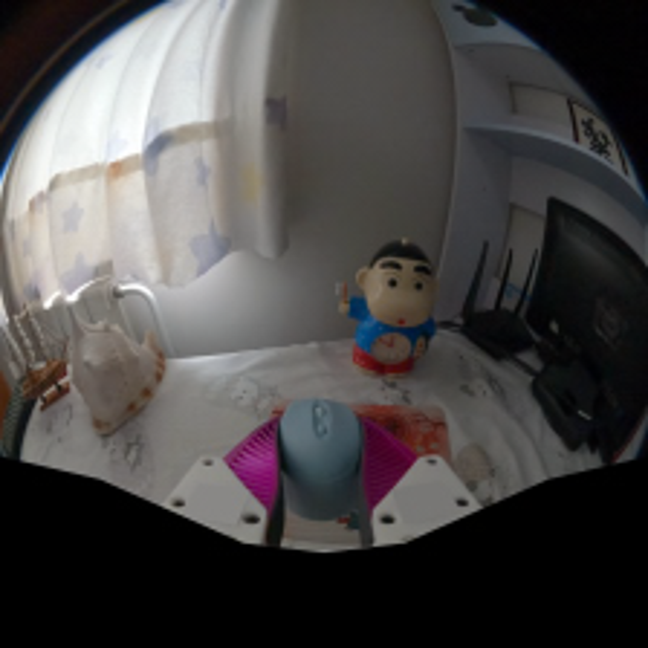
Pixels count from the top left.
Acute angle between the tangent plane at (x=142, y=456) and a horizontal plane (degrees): 0°
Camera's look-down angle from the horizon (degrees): 35°
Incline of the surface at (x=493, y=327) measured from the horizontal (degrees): 4°
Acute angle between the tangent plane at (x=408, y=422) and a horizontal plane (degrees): 1°
